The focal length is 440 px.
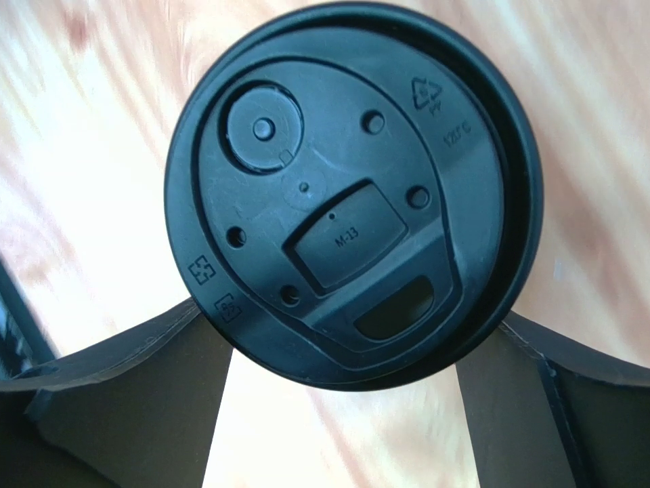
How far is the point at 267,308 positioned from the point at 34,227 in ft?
0.682

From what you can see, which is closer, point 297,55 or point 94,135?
point 297,55

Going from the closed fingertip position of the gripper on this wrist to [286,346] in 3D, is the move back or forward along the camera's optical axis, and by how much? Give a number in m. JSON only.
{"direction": "back", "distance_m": 0.050}

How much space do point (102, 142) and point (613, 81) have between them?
9.14 inches

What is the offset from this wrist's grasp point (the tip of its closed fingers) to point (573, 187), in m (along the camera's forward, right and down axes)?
(0.018, 0.093, -0.039)

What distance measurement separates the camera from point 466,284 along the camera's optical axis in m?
0.087

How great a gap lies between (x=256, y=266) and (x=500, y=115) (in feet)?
0.198

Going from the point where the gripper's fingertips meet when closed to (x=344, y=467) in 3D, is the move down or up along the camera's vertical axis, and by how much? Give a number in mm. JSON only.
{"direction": "down", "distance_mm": 91}

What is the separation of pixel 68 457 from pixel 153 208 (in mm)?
173

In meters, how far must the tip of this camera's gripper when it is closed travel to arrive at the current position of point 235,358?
0.095

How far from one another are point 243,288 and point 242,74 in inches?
1.84

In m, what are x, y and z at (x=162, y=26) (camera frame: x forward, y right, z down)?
(0.209, -0.077, -0.103)

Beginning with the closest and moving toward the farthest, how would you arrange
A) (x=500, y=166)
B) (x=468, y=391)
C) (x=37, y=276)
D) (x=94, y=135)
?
(x=500, y=166) → (x=468, y=391) → (x=94, y=135) → (x=37, y=276)

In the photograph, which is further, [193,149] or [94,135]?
[94,135]

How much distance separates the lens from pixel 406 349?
0.303 feet

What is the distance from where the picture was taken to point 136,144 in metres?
0.220

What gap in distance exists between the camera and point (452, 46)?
3.38 inches

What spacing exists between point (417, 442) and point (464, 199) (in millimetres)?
152

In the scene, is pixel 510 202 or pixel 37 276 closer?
pixel 510 202

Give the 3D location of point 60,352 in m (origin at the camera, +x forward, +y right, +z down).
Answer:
(0.251, -0.149, 0.061)

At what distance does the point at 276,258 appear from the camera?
0.321 ft

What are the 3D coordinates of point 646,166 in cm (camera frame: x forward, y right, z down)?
(15.9, 12.2, -2.9)

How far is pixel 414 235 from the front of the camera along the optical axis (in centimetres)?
8.9

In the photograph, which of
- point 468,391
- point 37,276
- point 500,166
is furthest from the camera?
point 37,276

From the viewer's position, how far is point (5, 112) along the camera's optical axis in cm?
24.1

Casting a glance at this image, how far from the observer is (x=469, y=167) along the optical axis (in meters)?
0.084

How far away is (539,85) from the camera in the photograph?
16.6 centimetres
